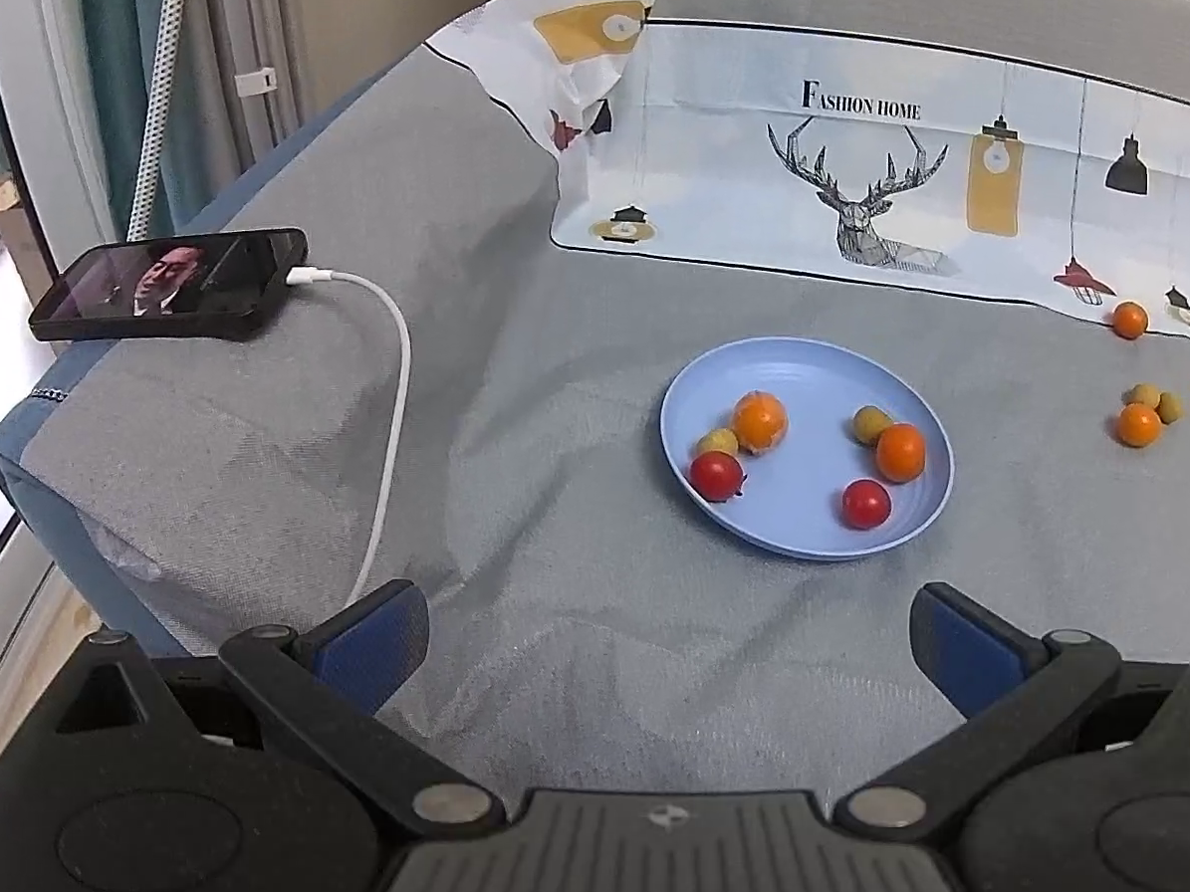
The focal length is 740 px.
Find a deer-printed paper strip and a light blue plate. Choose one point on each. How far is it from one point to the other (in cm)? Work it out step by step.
Deer-printed paper strip: pixel (995, 192), depth ≈ 72.3 cm
Light blue plate: pixel (799, 536), depth ≈ 44.2 cm
Difference across the image ≈ 41.2 cm
Depth difference = 72.3 - 44.2 = 28.1 cm
Straight-line distance = sqrt(difference across the image^2 + depth difference^2) = sqrt(41.2^2 + 28.1^2) = 49.9 cm
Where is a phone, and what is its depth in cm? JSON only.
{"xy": [172, 282], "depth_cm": 30.5}
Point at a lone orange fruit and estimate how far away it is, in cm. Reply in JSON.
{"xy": [1130, 321], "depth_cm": 61.7}
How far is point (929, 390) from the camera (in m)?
0.556
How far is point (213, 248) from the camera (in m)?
0.326
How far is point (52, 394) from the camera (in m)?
0.251
